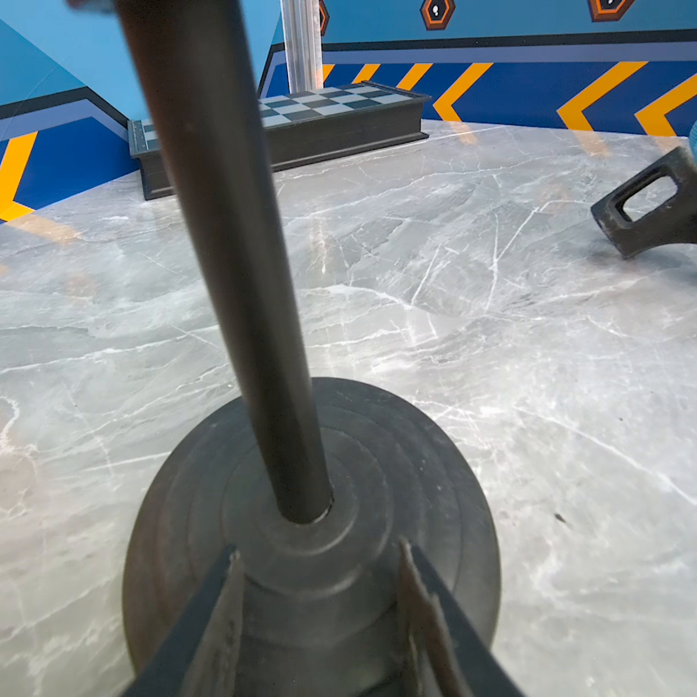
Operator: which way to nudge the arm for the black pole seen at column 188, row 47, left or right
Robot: Should be left.
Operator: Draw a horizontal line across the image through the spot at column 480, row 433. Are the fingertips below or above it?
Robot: In the image, the fingertips are below the spot at column 480, row 433.
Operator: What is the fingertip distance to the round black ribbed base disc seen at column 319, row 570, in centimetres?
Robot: Something like 0.4cm.
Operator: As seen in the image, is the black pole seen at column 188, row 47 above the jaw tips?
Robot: Yes.
